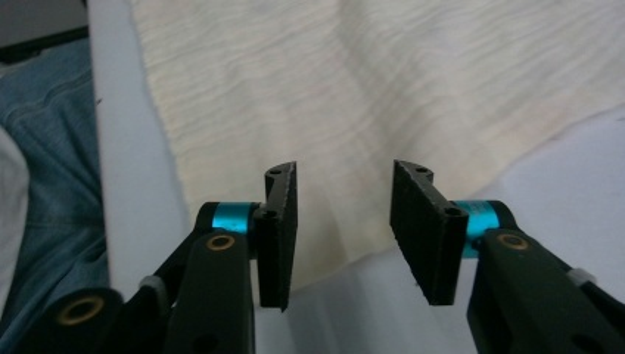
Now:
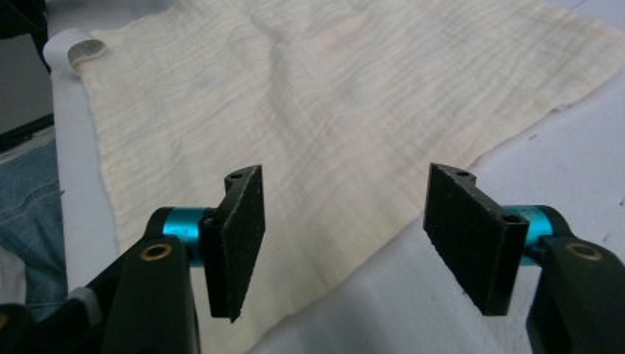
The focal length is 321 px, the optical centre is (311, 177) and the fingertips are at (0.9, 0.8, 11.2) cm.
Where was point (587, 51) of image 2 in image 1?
out of view
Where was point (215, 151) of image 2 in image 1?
[279, 80]
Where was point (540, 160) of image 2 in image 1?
out of view
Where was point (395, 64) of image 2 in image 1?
[480, 16]
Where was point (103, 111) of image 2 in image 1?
[148, 21]
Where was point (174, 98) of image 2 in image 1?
[229, 18]
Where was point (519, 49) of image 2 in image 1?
[622, 18]
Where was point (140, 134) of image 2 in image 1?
[191, 51]
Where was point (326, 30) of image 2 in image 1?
out of view
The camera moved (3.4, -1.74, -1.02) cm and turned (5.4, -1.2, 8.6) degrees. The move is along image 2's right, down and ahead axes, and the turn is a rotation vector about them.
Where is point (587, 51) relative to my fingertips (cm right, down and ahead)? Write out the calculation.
In image 1: out of view, so can't triangulate
Depth ≈ 17.6 cm
Right of the camera ≈ 15.3 cm
Down from the camera ≈ -7.0 cm
Offset = (right, down, depth) − fingertips = (15.3, -7.0, 17.6) − (0.9, 0.8, 11.2) = (14.4, -7.8, 6.4) cm
Between the fingers? no
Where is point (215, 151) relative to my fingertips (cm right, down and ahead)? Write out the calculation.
In image 1: (279, 80)
Lens distortion: small
Without the rotation = (279, 80) rotated by (-5.4, 1.2, -8.6) degrees = (275, 117)
Parallax in x = 275 − 215 = 60 px
Pixels from centre = 275 − 311 = -36 px
Depth = (focal length × move right − pixels from centre × move ahead) ÷ parallax = (321 × 3.4 − (-36) × (-1.02)) ÷ 60 = (1091.4 − 36.72) ÷ 60 = 1054.68 ÷ 60 = 17.6 cm
Right of the camera = (x − centre x) × depth ÷ focal length = (215 − 311) × 17.6 ÷ 321 = -5.3 cm
Down from the camera = (y − centre y) × depth ÷ focal length = (151 − 177) × 17.6 ÷ 321 = -1.4 cm
Offset = (right, down, depth) − fingertips = (-5.3, -1.4, 17.6) − (0.9, 0.8, 11.2) = (-6.2, -2.2, 6.4) cm
Between the fingers? no
